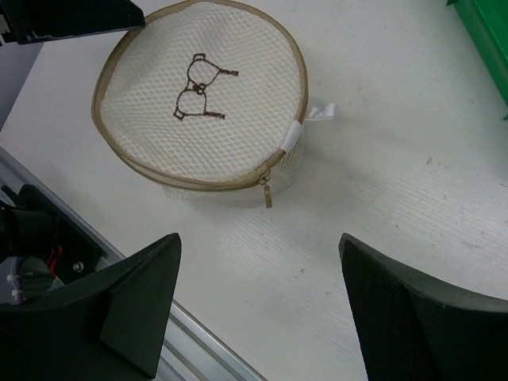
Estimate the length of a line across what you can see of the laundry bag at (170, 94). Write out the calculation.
True span: about 16.2 cm
Opposite edges: (96, 86), (304, 111)
Span in the image = sqrt((304 - 96)^2 + (111 - 86)^2) = 209 px
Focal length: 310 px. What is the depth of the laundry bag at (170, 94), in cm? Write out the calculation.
Distance = focal length * true span / span in the image = 310 * 16.2 / 209 = 24.0 cm
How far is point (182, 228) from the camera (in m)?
0.376
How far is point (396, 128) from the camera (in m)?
0.300
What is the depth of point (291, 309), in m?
0.313
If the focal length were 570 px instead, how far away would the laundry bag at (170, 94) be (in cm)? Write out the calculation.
Distance = focal length * true span / span in the image = 570 * 16.2 / 209 = 44.2 cm
